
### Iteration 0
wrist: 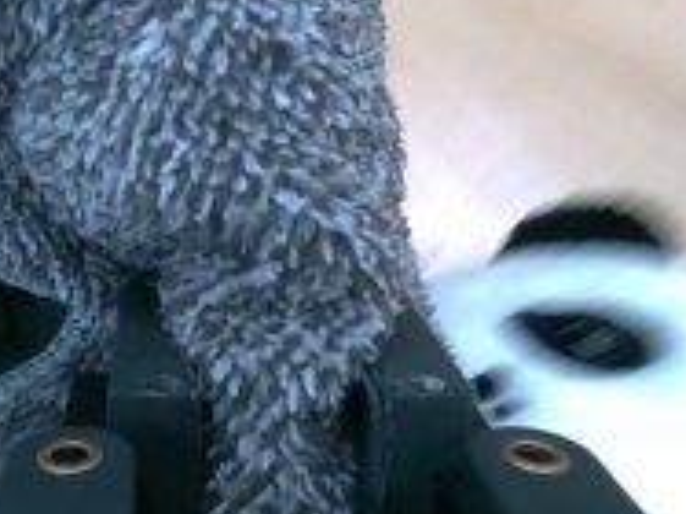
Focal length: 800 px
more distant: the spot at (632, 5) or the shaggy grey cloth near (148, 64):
The spot at (632, 5)
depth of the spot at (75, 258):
9.2 cm
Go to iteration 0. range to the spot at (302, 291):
8.3 cm

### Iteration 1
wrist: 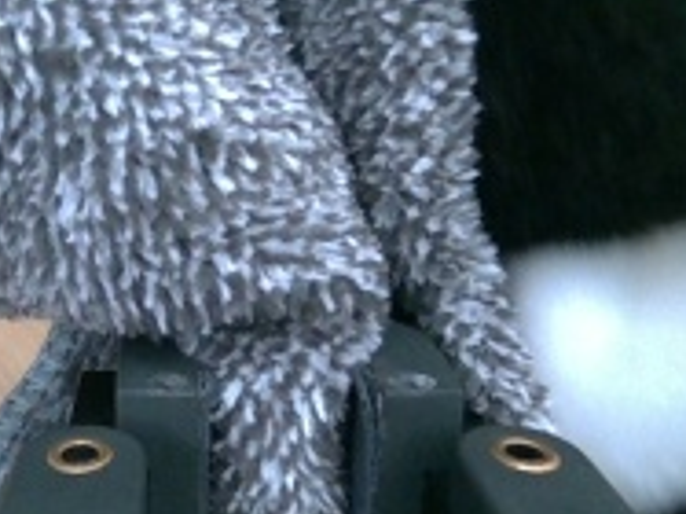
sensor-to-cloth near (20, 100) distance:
7.2 cm
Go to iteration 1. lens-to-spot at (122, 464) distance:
6.8 cm
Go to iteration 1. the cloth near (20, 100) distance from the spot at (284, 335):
3.5 cm

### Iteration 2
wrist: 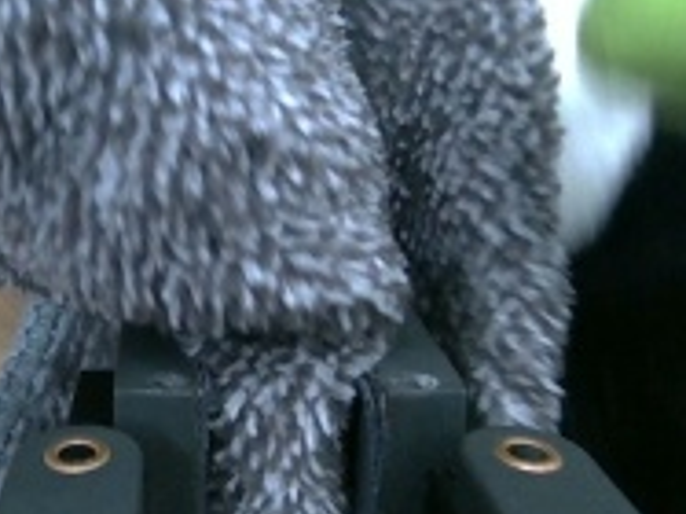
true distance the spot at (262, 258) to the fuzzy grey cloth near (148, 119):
1.7 cm
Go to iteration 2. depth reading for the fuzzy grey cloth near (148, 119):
7.1 cm
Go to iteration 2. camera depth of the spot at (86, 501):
6.2 cm
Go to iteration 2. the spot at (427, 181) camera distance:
9.9 cm
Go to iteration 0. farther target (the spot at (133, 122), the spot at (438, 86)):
The spot at (438, 86)
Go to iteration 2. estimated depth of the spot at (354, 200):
8.2 cm
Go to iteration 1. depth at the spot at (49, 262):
7.9 cm
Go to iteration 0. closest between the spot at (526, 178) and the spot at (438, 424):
The spot at (438, 424)
